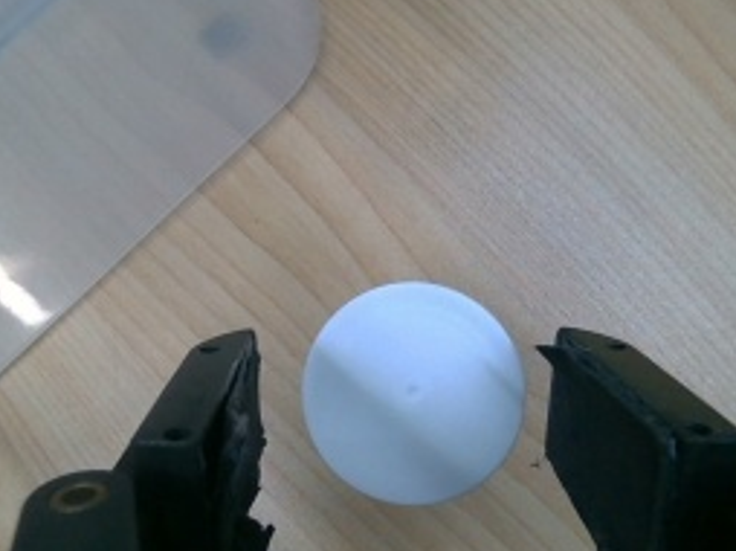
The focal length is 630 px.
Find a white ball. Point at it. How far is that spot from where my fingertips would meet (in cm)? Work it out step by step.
Where the fingertips would meet: pixel (402, 367), depth ≈ 11.2 cm
White ball: pixel (415, 372), depth ≈ 11.3 cm
Ahead = object depth - fingertip depth = 11.3 - 11.2 = 0.1 cm
Right of the fingertips ≈ 0.3 cm
Down from the fingertips ≈ 0.1 cm
Straight-line distance = sqrt(ahead^2 + right^2 + down^2) = sqrt(0.1^2 + 0.3^2 + 0.1^2) = 0.3 cm
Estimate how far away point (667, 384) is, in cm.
8.1
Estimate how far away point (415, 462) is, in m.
0.112
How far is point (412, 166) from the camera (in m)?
0.171
